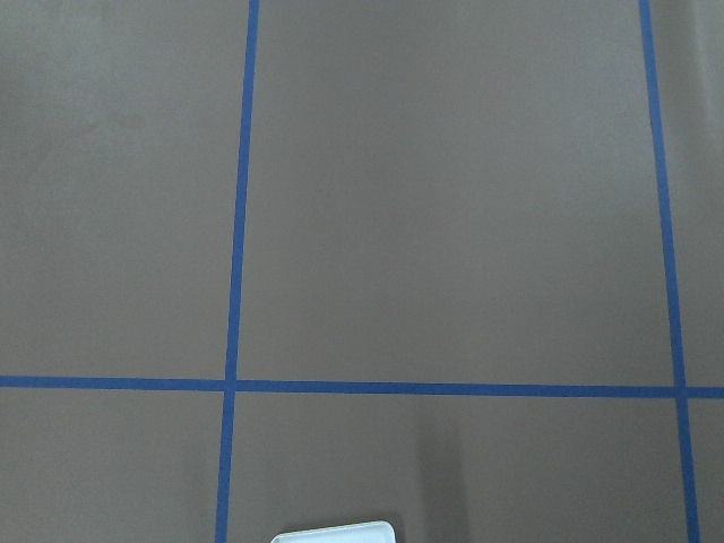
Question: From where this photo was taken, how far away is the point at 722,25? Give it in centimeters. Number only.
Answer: 53.0

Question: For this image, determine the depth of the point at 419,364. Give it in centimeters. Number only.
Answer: 47.1

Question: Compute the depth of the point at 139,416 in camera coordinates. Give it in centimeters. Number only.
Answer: 46.5

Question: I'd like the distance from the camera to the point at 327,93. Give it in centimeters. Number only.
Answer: 52.0

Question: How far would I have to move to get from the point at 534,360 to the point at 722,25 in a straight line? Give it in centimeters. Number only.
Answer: 39.7

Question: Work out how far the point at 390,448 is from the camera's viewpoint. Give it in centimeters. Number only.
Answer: 45.8

